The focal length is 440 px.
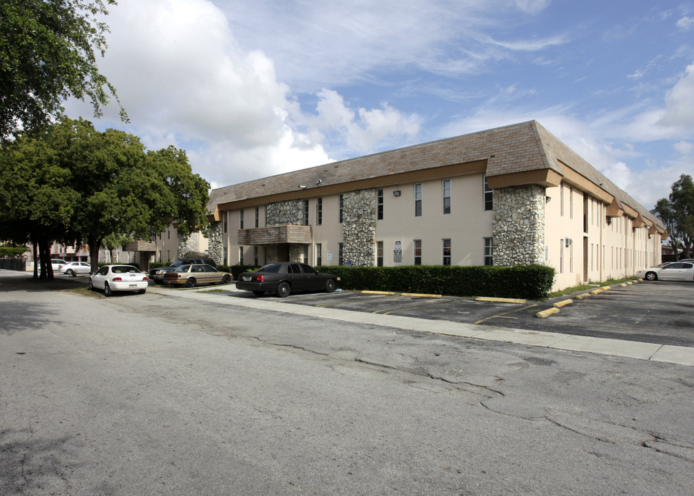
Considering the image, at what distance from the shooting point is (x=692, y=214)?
199 feet

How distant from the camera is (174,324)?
12133 millimetres

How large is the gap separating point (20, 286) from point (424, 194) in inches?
1038

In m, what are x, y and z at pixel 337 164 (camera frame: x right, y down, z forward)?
(-0.64, -5.28, 27.80)

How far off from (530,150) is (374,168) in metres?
8.86

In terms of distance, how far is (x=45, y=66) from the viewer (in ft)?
31.3

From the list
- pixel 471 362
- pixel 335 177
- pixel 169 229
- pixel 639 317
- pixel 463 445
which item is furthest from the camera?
pixel 169 229

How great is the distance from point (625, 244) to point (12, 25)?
41274mm

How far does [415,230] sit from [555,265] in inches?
269

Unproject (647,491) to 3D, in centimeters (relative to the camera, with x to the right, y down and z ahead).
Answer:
(230, 186, 334)

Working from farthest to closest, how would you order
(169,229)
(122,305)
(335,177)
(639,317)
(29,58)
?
1. (169,229)
2. (335,177)
3. (122,305)
4. (639,317)
5. (29,58)

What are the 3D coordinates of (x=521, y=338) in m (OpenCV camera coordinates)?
(3.85, 2.00, 9.64)

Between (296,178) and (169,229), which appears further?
(169,229)

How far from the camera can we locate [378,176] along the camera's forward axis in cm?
2408

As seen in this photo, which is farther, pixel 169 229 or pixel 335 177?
pixel 169 229

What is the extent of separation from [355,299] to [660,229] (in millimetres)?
50207

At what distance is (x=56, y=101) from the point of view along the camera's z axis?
35.0 ft

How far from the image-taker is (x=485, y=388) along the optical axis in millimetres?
6066

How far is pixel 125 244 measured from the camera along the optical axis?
50.5m

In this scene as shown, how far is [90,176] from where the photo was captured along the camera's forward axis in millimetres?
24094

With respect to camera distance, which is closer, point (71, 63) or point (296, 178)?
point (71, 63)

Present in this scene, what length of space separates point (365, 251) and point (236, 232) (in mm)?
14094

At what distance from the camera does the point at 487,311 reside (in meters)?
14.2
